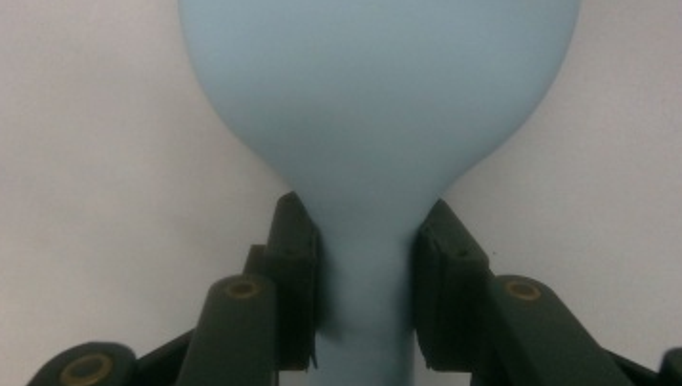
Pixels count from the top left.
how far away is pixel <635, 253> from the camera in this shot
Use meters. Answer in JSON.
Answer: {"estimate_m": 0.111}
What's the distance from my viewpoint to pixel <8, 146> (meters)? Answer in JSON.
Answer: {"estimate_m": 0.113}
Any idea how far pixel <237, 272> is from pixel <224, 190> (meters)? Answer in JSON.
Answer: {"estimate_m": 0.023}
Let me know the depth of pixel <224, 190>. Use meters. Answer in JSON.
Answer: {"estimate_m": 0.113}
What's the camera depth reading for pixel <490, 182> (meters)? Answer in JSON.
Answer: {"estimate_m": 0.110}
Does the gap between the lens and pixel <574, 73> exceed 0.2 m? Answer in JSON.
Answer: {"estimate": false}
